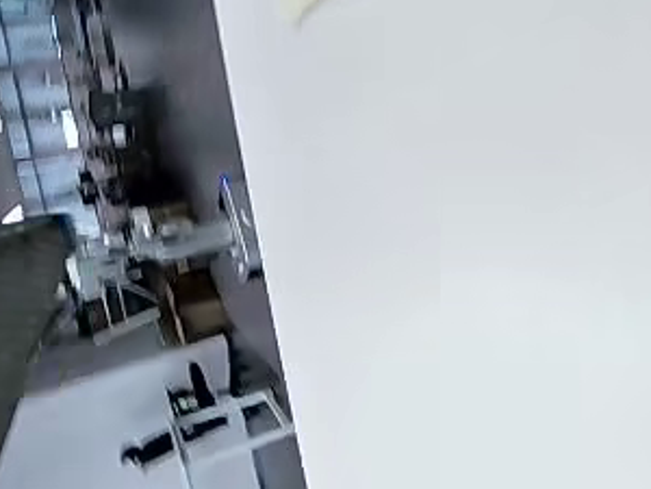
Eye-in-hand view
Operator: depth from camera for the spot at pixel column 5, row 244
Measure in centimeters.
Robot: 8.9
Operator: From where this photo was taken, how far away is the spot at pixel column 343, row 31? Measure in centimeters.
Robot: 29.7
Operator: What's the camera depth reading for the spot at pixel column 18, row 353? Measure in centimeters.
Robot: 9.2
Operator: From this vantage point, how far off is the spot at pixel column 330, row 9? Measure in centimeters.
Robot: 30.5
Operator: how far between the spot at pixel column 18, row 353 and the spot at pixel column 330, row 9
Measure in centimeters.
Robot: 25.0
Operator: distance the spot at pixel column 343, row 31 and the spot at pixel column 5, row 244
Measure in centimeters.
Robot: 23.4
